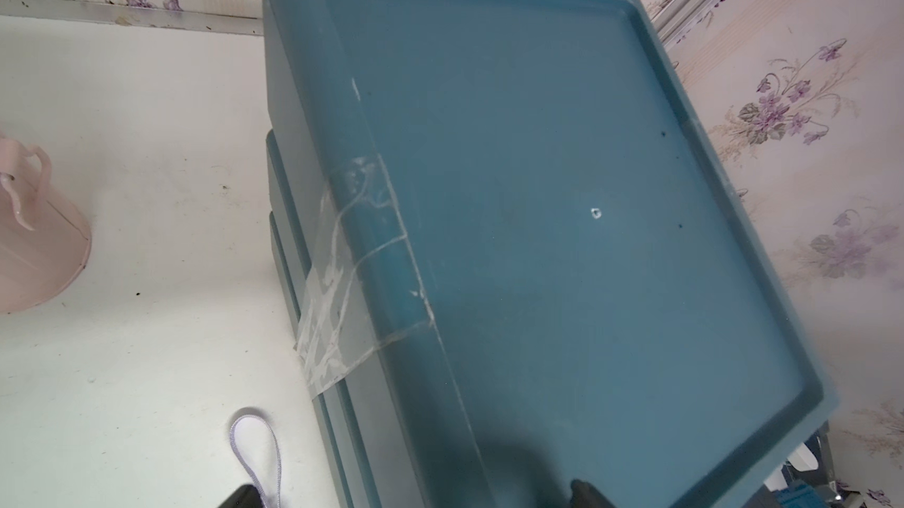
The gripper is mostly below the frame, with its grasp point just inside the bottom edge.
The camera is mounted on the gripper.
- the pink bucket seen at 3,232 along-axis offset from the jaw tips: 5 inches.
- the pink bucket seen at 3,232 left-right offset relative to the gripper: Left 9 inches.
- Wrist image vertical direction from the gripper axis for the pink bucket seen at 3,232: Up.
